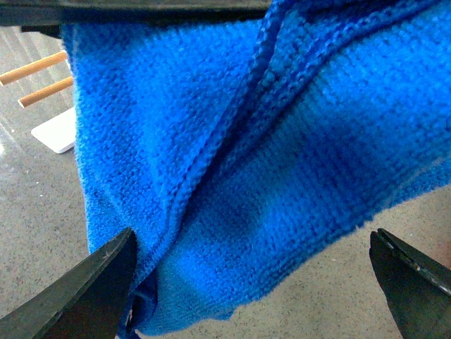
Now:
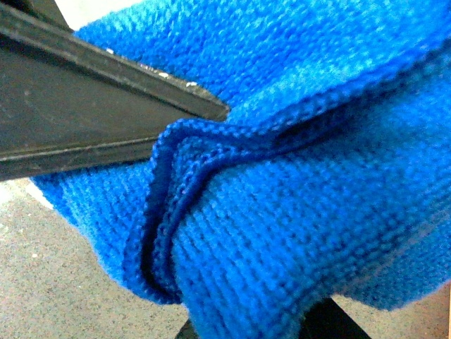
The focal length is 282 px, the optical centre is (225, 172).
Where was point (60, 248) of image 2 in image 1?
[68, 190]
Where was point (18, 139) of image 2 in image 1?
out of view
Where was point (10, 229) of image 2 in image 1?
[17, 168]
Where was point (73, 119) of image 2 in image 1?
out of view
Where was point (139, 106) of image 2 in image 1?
out of view
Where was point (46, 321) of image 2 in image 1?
[54, 256]
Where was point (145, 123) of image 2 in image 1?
out of view
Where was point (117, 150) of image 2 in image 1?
out of view
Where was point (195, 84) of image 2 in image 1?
out of view
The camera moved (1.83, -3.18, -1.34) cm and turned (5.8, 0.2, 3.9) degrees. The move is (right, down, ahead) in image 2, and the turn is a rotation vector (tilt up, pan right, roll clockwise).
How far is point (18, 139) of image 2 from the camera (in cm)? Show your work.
Match in image 1: out of view, so can't triangulate
Depth by eye ≈ 6.7 cm
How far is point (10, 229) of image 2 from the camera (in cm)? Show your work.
Match in image 1: (17, 168)
Lens distortion: small
Without the rotation = (17, 168) rotated by (-5.8, -0.2, -3.9) degrees = (15, 211)
Parallax in y = 211 - 229 = -18 px
Pixels from centre = 211 - 172 = 39 px
Depth = (focal length * move down - pixels from centre * move ahead) / parallax = (282 * (-3.18) - 39 * (-1.34)) / (-18) = (-896.76 - (-52.26)) / (-18) = -844.5 / (-18) = 46.9 cm
